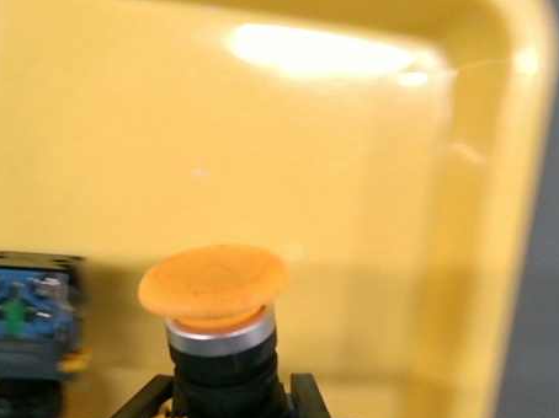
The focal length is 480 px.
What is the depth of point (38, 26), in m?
0.174
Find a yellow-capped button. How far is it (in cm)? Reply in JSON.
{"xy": [216, 296], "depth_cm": 12.2}
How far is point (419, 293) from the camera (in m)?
0.203
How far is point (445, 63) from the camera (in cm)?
18.9
